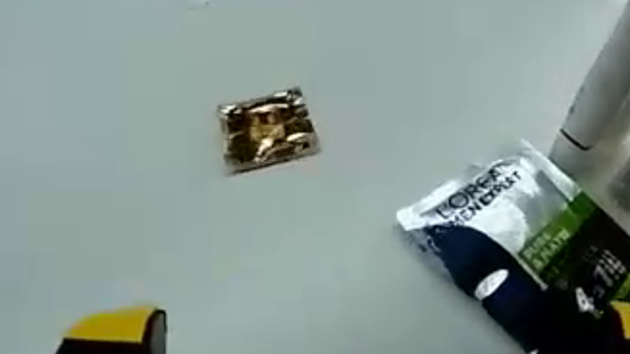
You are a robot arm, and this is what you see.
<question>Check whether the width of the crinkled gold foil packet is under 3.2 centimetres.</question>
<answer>no</answer>
